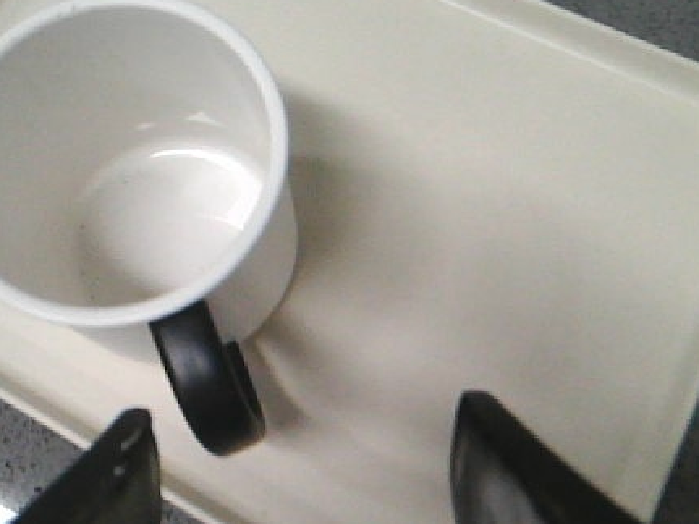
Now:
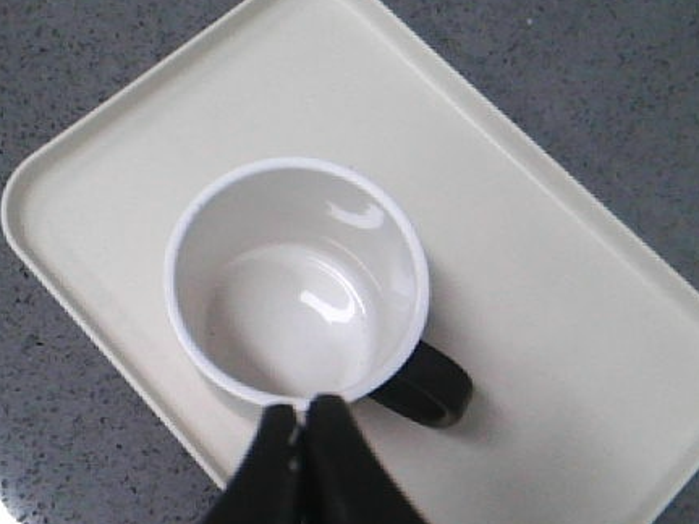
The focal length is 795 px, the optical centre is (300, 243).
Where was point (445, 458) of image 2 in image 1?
[436, 360]
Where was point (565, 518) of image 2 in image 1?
[605, 380]
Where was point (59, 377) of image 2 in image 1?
out of view
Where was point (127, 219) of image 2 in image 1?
out of view
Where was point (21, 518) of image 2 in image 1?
out of view
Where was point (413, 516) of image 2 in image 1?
on the gripper
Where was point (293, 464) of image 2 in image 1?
on the gripper
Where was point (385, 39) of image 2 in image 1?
out of view
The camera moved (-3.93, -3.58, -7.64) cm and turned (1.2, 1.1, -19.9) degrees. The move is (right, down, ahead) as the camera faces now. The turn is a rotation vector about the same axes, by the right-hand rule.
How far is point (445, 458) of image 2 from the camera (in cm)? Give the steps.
Same point in image 1: (436, 360)
Lens distortion: small
Without the rotation = (436, 360) rotated by (-1.2, -1.1, 19.9) degrees = (370, 413)
Parallax in x = 370 - 445 = -75 px
Pixels from centre = 370 - 300 = 70 px
Depth = (focal length * move right - pixels from centre * move ahead) / parallax = (795 * (-3.93) - 70 * (-7.64)) / (-75) = (-3124.35 - (-534.8)) / (-75) = -2589.55 / (-75) = 34.5 cm
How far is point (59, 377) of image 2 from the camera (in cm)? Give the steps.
Same point in image 1: out of view, so can't triangulate
Depth by eye ~ 35.2 cm
